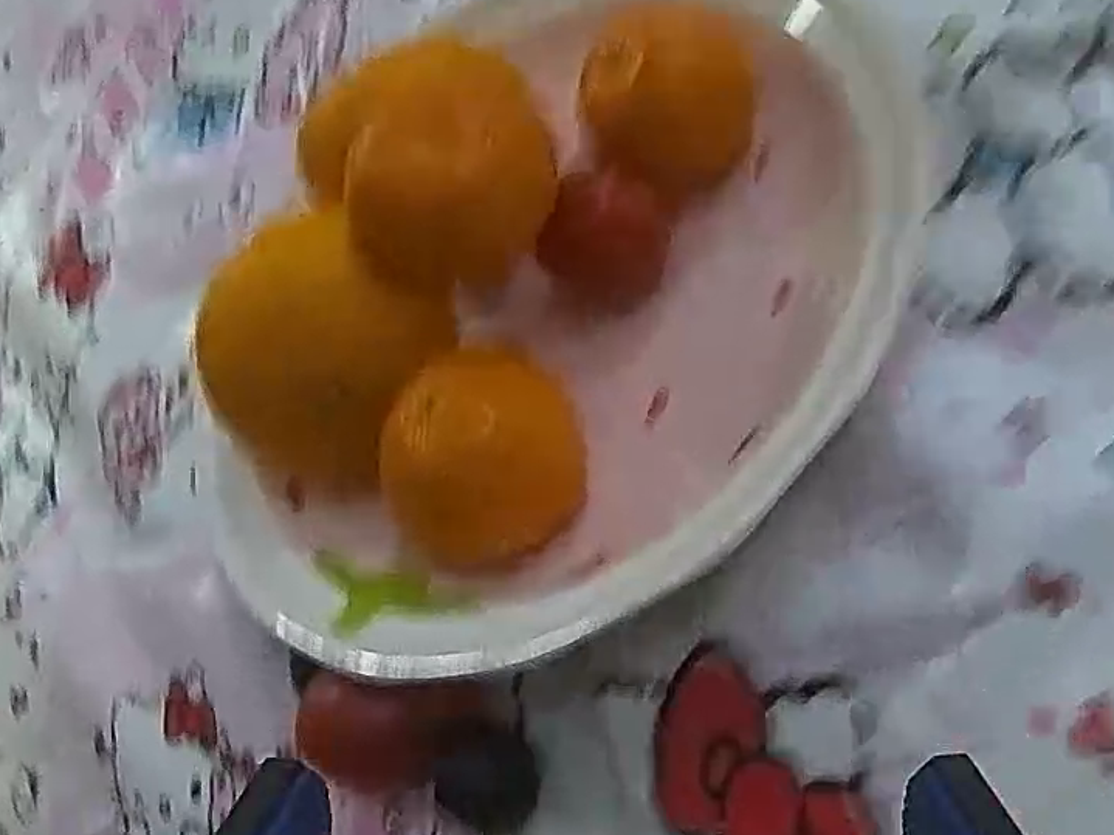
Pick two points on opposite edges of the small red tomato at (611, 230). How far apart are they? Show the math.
Real span ≈ 3.0 cm
Endpoints: (582, 302), (634, 176)
Apparent span = √((634 - 582)² + (302 - 176)²) = 136 px
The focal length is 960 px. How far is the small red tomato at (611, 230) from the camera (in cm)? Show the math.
Depth = focal length · real span / apparent span = 960 · 3.0 / 136 = 21.2 cm
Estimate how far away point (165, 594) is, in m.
0.25
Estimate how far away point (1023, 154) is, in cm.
16.7
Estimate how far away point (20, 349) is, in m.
0.32
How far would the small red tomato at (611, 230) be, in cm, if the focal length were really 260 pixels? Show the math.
Depth = focal length · real span / apparent span = 260 · 3.0 / 136 = 5.7 cm
